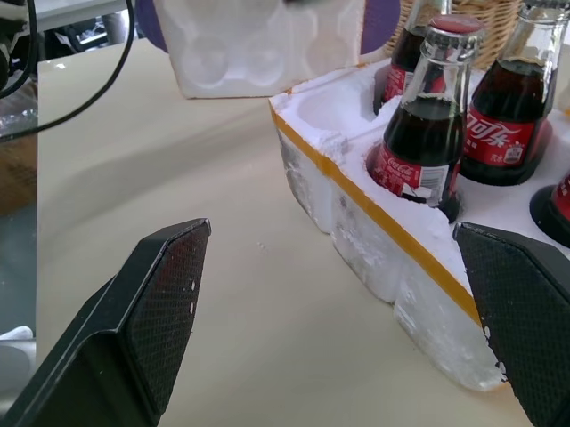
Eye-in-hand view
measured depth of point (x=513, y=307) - 7.4 cm.
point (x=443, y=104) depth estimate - 18.7 cm.
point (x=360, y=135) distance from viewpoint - 25.0 cm.
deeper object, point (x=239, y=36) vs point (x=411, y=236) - Point (x=239, y=36).
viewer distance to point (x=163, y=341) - 6.9 cm.
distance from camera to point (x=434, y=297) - 18.4 cm.
